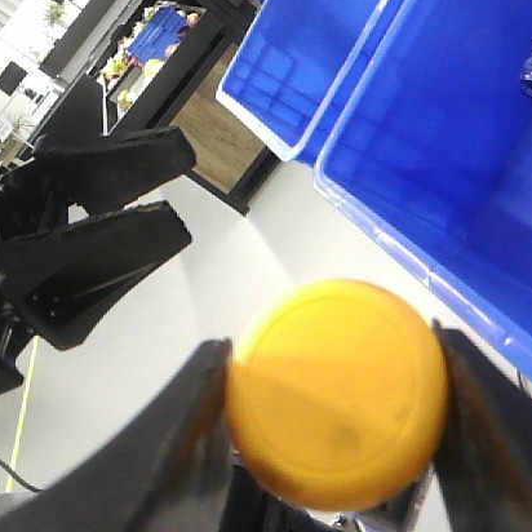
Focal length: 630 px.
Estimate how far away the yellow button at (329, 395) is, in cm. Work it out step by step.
Real span ≈ 3.5 cm
Endpoints: (227, 395), (447, 395)
Span in pixels = 447 - 227 = 220 px
Depth = focal length * real span / span in pixels = 630 * 3.5 / 220 = 10.0 cm
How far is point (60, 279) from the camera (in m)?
0.27
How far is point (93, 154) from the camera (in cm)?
31.5
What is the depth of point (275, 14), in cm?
97.4
